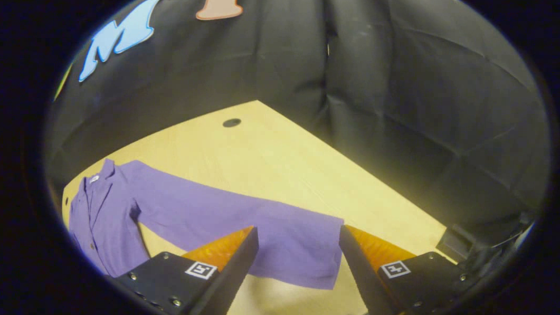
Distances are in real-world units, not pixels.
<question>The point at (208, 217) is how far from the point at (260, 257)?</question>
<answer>9.7 cm or so.</answer>
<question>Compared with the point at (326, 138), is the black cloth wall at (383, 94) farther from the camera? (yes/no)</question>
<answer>no</answer>
